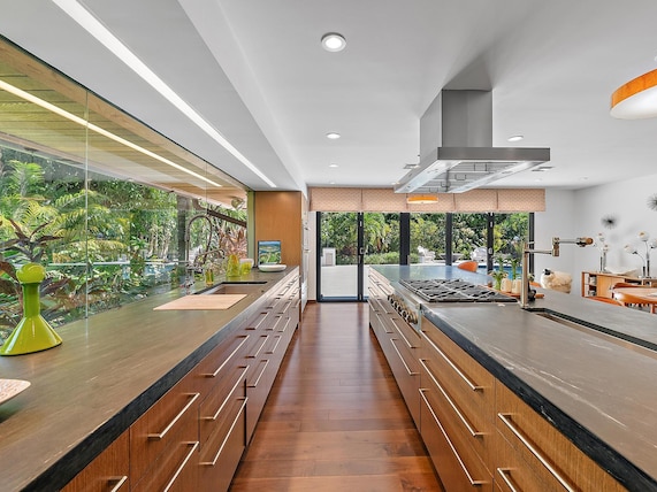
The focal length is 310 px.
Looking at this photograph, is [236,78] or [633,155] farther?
[633,155]

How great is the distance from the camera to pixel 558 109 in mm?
2607

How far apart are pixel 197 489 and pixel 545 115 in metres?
3.54

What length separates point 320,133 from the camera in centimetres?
327

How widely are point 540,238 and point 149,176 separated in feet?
24.5

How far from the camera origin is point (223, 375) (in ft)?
4.96

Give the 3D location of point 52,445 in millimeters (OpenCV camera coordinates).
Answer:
(-547, 397, 647)

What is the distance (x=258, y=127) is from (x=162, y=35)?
104cm

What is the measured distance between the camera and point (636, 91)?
1.23m

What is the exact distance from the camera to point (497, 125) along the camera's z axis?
296 cm

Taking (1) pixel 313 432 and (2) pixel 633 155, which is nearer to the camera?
(1) pixel 313 432

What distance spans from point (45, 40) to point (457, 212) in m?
6.50

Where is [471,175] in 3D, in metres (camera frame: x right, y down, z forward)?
(1.14, -0.57, 2.47)

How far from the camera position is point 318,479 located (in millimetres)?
1705

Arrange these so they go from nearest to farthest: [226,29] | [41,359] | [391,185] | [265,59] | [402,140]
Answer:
1. [41,359]
2. [226,29]
3. [265,59]
4. [402,140]
5. [391,185]

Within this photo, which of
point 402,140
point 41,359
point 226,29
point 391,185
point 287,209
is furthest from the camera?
point 391,185

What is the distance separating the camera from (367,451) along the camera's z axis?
1.92 m

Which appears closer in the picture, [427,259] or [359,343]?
[359,343]

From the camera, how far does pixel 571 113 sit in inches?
106

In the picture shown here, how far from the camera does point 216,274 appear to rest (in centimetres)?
352

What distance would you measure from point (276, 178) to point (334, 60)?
2329 mm

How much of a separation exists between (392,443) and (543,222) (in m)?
6.68

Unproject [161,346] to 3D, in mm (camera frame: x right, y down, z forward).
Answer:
(-634, 384, 1226)
